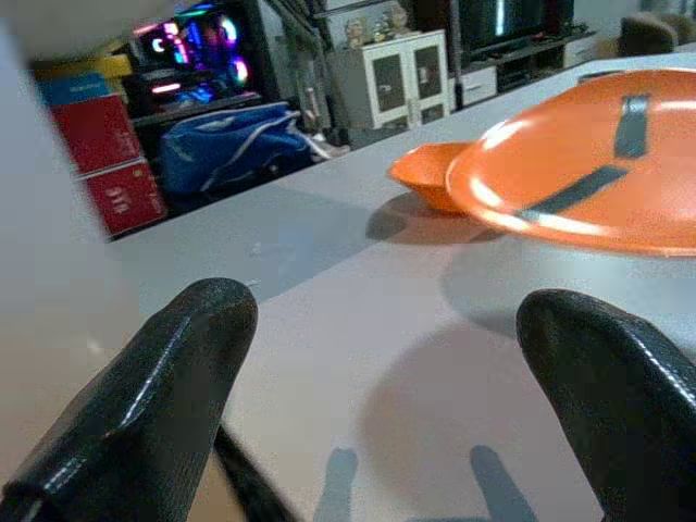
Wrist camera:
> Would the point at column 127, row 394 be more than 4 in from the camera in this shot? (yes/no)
No
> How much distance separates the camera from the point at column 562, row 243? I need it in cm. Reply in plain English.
Seen from the camera, the point at column 562, row 243 lies at a depth of 22.2 cm.
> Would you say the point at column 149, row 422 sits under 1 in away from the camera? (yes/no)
No
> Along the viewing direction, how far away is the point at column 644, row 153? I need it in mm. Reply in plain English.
From where the picture was taken, the point at column 644, row 153 is about 280 mm away.
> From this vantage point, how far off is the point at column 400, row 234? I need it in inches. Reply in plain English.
The camera sees the point at column 400, row 234 at a depth of 20.1 in.
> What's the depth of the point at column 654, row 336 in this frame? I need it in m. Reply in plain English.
Along the camera's viewing axis, the point at column 654, row 336 is 0.071 m out.
